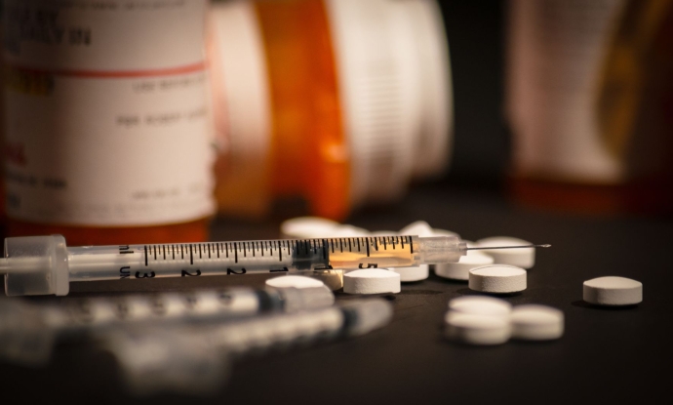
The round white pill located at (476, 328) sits 19 cm from the camera.
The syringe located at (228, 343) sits 18 cm from the camera.
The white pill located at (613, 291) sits 21 cm from the camera.
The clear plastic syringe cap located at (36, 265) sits 20 cm from the camera.
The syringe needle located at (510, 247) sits 21 cm from the camera.
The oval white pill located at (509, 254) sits 23 cm from the camera.
